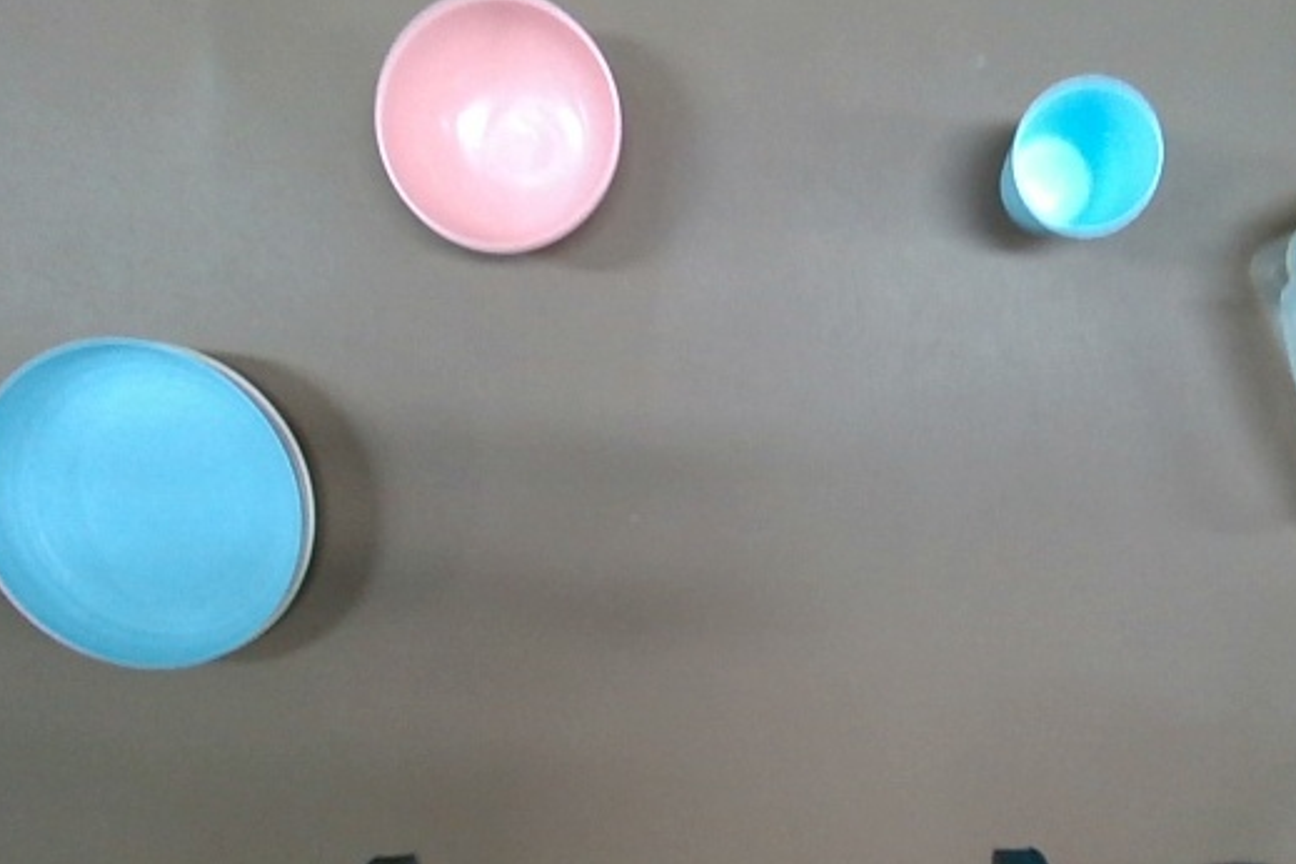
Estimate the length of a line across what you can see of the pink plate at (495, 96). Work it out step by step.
Actual span ≈ 13.4 cm
Edge pixels: (375, 121), (620, 121)
Span in pixels = 620 - 375 = 245 px
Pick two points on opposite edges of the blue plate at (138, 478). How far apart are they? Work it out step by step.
Actual span ≈ 20.2 cm
Edge pixels: (142, 340), (142, 665)
Span in pixels = 665 - 340 = 325 px
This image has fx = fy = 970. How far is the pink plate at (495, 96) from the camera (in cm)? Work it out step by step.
Depth = focal length * actual span / span in pixels = 970 * 13.4 / 245 = 53.1 cm
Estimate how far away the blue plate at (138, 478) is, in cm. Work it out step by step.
Depth = focal length * actual span / span in pixels = 970 * 20.2 / 325 = 60.3 cm
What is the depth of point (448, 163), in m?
0.56
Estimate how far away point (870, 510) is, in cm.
60.4
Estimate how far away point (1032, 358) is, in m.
0.59
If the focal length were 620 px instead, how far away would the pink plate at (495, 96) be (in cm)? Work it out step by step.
Depth = focal length * actual span / span in pixels = 620 * 13.4 / 245 = 33.9 cm
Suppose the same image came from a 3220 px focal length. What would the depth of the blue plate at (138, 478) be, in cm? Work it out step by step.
Depth = focal length * actual span / span in pixels = 3220 * 20.2 / 325 = 200.1 cm
